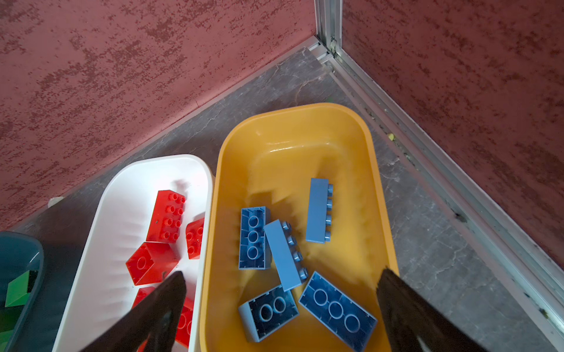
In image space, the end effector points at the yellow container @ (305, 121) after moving up.
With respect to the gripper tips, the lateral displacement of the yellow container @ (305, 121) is 3.5 cm right.
